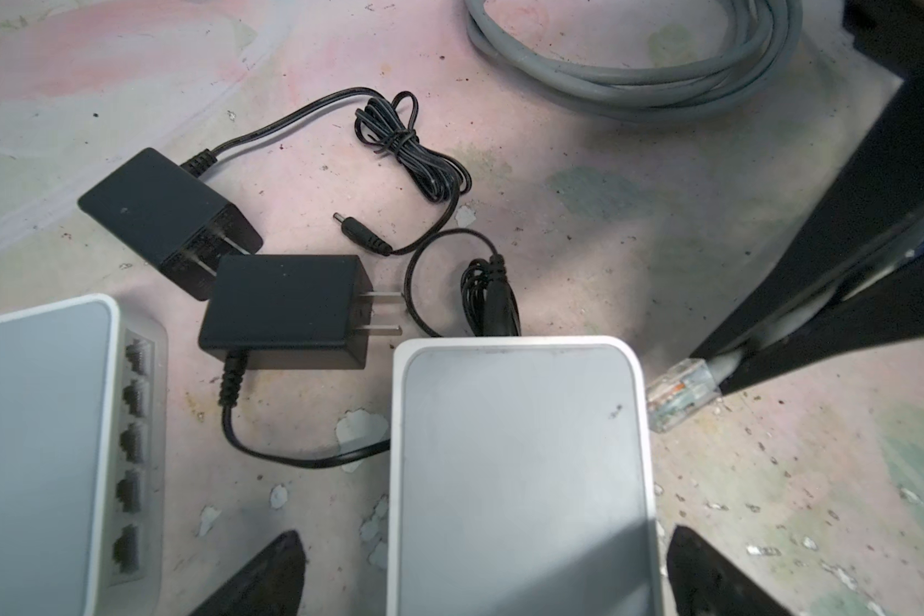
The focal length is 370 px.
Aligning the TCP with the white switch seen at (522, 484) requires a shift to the right.
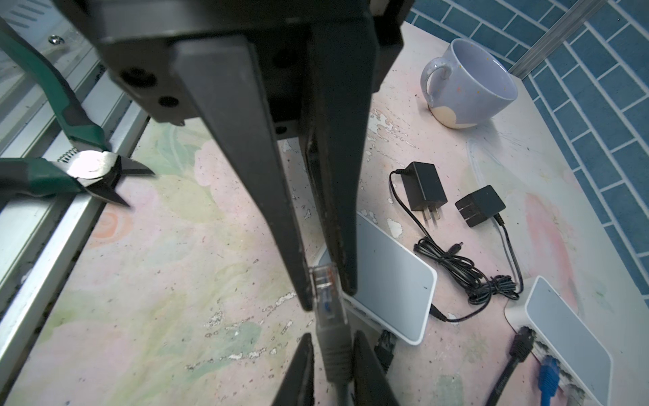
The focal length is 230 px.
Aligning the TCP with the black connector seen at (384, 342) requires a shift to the right.
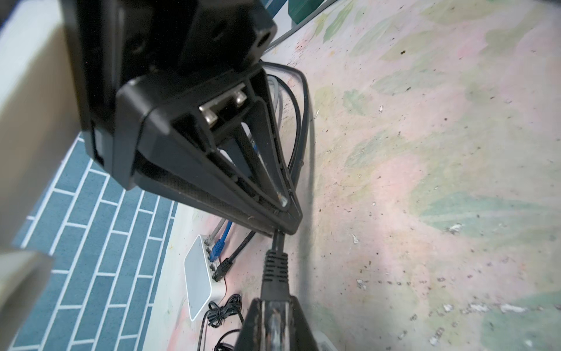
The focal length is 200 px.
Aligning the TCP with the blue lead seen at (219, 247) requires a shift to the left.
